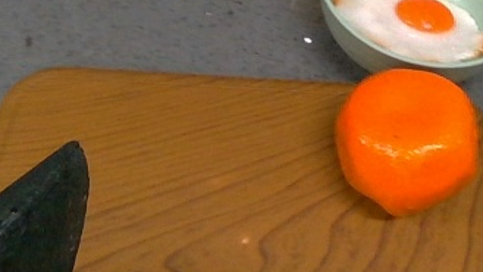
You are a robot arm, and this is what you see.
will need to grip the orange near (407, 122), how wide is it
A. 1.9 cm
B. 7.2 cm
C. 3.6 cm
B.
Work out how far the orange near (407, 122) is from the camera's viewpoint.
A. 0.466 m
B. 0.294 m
B.
